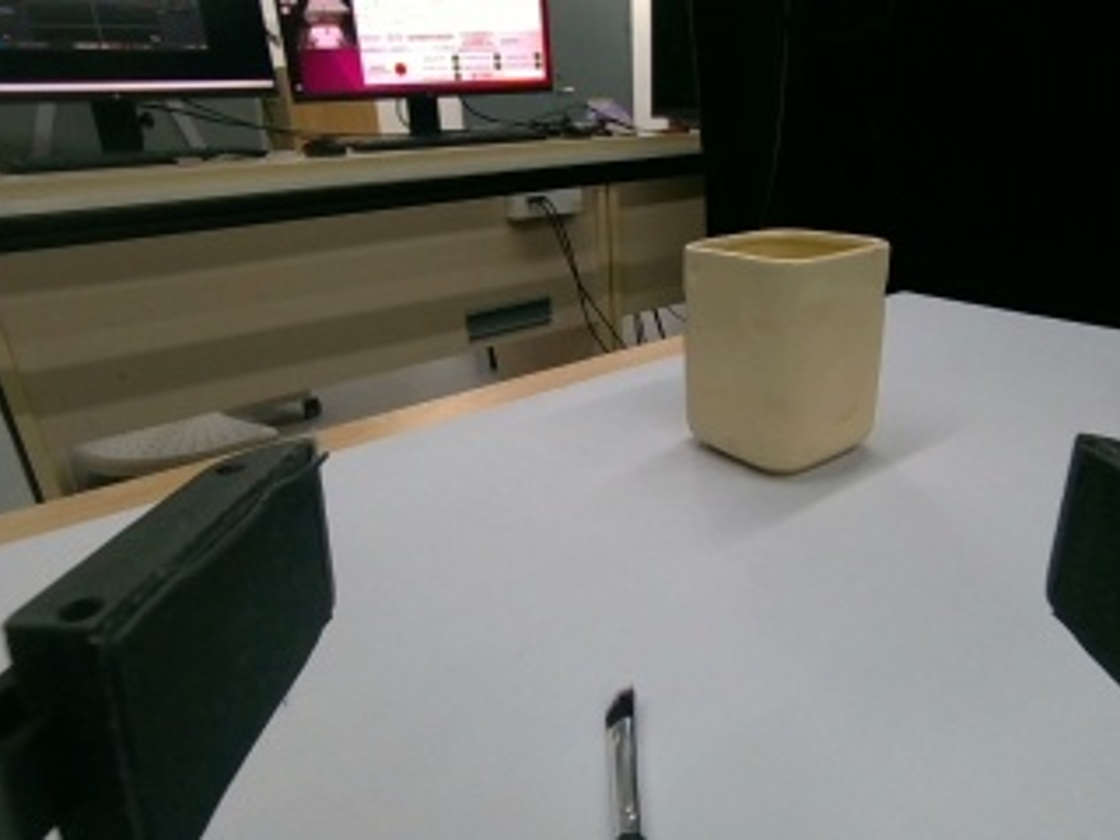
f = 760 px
For a grab at the centre of this view, which way would the grab be too far relative to the cup, left or right?
Answer: Left.
The cup should sit in the middle of the final image. Adding canvas is not allowed, only trimming: which side, left or right?
Answer: Left.
